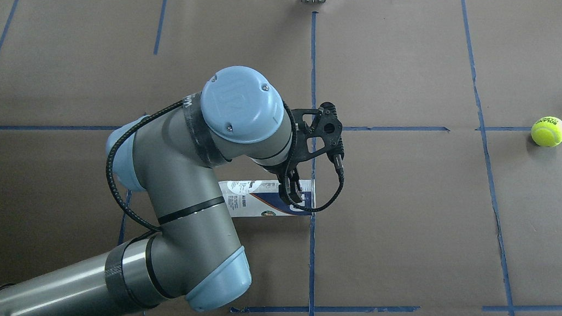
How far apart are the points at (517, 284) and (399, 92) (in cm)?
49.8
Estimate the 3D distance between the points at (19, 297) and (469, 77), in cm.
95.2
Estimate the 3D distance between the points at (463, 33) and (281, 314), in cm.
82.1
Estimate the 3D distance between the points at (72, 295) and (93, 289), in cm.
2.4
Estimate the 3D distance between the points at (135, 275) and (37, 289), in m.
0.118
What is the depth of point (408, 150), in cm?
88.6
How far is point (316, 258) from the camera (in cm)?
79.0
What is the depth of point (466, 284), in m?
0.777
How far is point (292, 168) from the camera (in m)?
0.568
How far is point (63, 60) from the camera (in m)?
0.959
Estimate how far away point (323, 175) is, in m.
0.858
